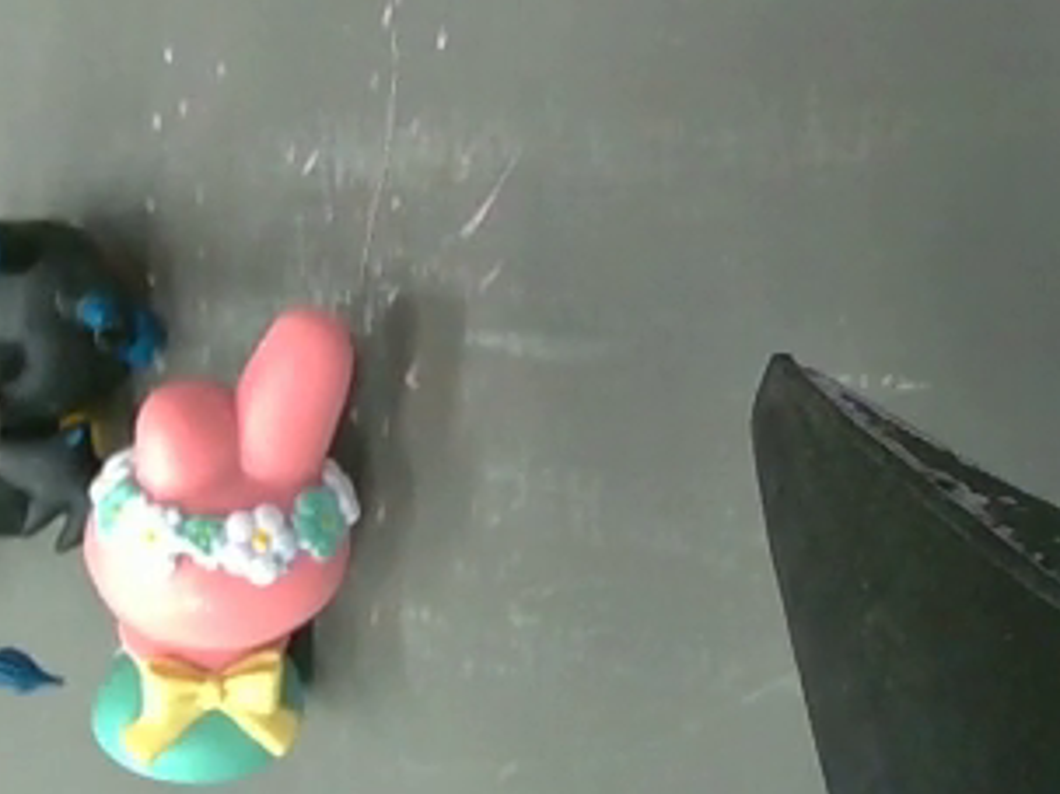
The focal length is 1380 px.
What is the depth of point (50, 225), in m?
0.25
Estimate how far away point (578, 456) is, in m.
0.22
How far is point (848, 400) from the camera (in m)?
0.13
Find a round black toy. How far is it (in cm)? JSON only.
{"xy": [29, 299], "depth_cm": 23.9}
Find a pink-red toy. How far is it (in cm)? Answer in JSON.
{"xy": [222, 515], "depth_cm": 21.3}
